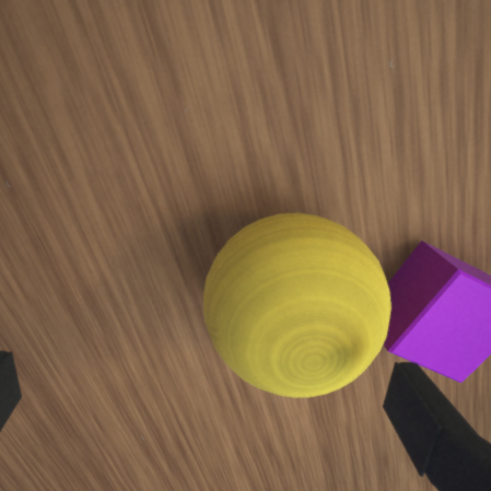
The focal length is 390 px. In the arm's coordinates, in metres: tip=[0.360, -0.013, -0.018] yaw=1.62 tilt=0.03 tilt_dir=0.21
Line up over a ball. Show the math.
Ball: at (296, 305)
Going straight down, the gripper lands at: (204, 307)
Error right in the picture: about 0.026 m
Error up in the picture: about 0.015 m
Picture right, in the arm's axes = (cos(yaw), sin(yaw)) = (cos(1.62), sin(1.62)) = (-0.049, 0.999)
Picture up, in the arm's axes = (-sin(yaw), cos(yaw)) = (-0.999, -0.049)
Move = error right * picture right + error up * picture up = 0.026 * (-0.049, 0.999) + 0.015 * (-0.999, -0.049) = (-0.016, 0.025) m
Target = tip + move = (0.360, -0.013) + (-0.016, 0.025) = (0.344, 0.012) m
Distance to move = sqrt((-0.016)^2 + 0.025^2) = 0.030 m
Lined up to begin with (within 0.02 m)? 0.030 >= 0.02, so no
